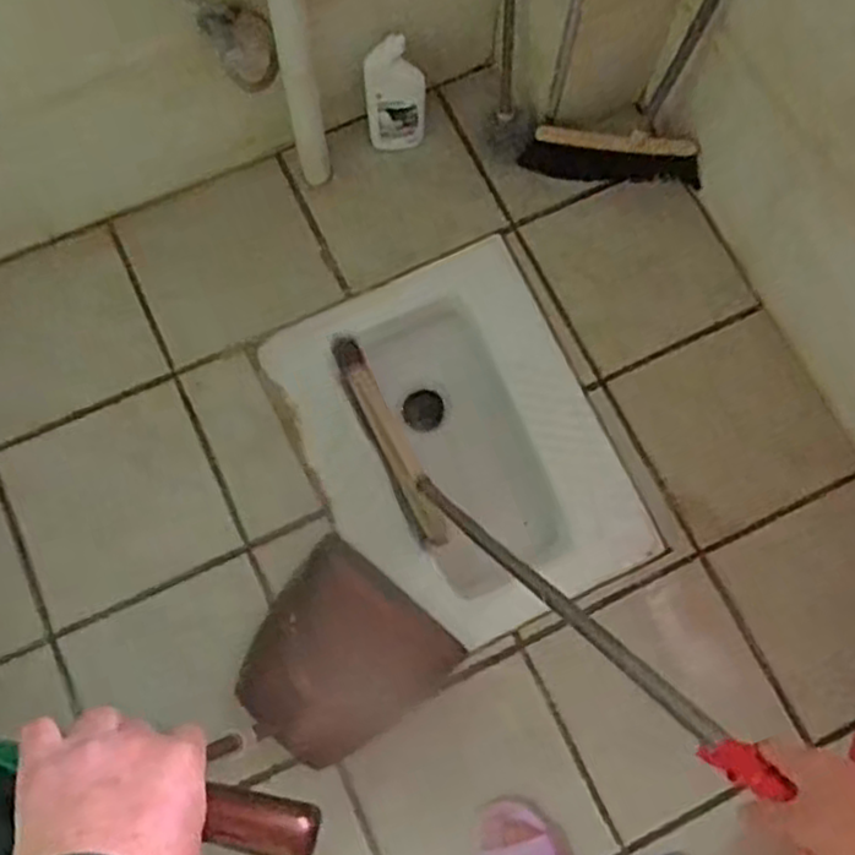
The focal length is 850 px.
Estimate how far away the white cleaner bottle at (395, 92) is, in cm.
134.4
